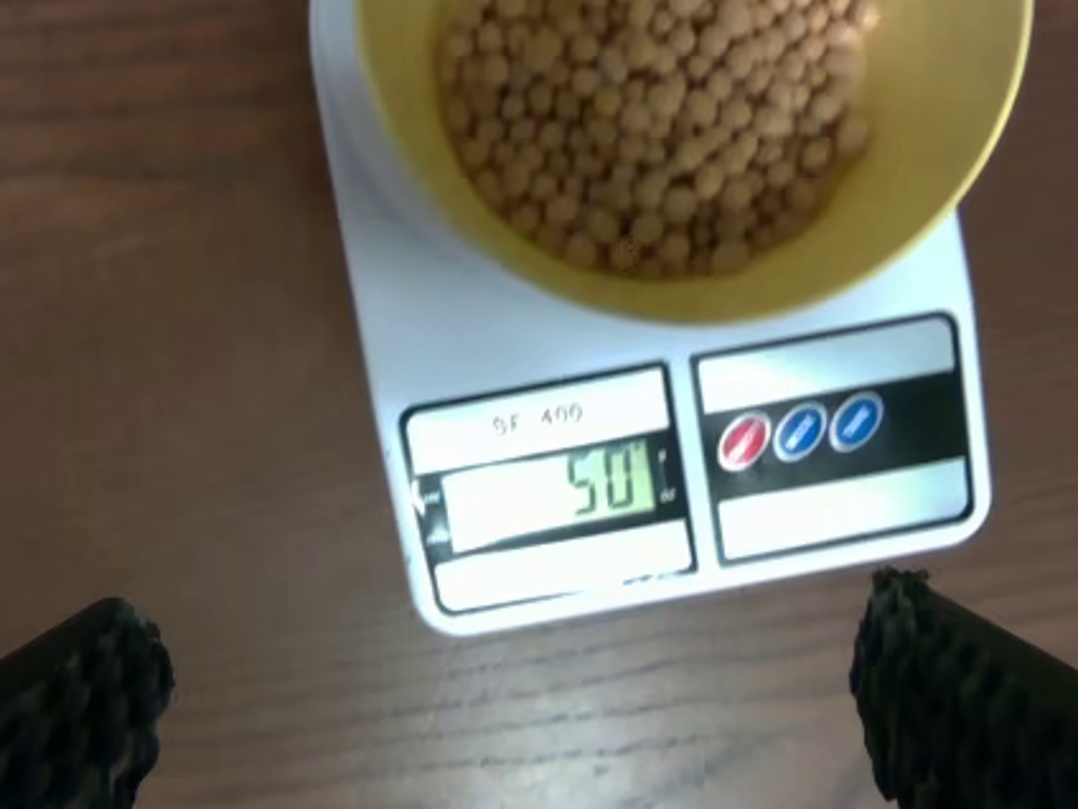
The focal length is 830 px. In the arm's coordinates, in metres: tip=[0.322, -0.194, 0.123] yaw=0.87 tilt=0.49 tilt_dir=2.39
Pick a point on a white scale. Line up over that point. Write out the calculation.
White scale: pixel (634, 461)
Spot straight below the gripper: (491, 504)
Error right in the picture ≈ 0.035 m
Error up in the picture ≈ 0.011 m
Picture right, in the arm's axes = (cos(yaw), sin(yaw)) = (cos(0.87), sin(0.87)) = (0.645, 0.764)
Picture up, in the arm's axes = (-sin(yaw), cos(yaw)) = (-0.764, 0.645)
Move = error right × picture right + error up × picture up = 0.035 × (0.645, 0.764) + 0.011 × (-0.764, 0.645) = (0.014, 0.034) m
New position = tip + move = (0.322, -0.194) + (0.014, 0.034) = (0.336, -0.160) m
Distance to move = √(0.014² + 0.034²) = 0.037 m
Already lined up (within 0.02 m)? 0.037 ≥ 0.02, so no
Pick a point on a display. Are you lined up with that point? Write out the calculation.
Display: pixel (583, 487)
Spot straight below the gripper: (491, 504)
Error right in the picture ≈ 0.022 m
Error up in the picture ≈ 0.004 m
Picture right, in the arm's axes = (cos(yaw), sin(yaw)) = (cos(0.87), sin(0.87)) = (0.645, 0.764)
Picture up, in the arm's axes = (-sin(yaw), cos(yaw)) = (-0.764, 0.645)
Move = error right × picture right + error up × picture up = 0.022 × (0.645, 0.764) + 0.004 × (-0.764, 0.645) = (0.011, 0.019) m
New position = tip + move = (0.322, -0.194) + (0.011, 0.019) = (0.333, -0.175) m
Distance to move = √(0.011² + 0.019²) = 0.022 m
Lined up (within 0.02 m)? 0.022 ≥ 0.02, so no
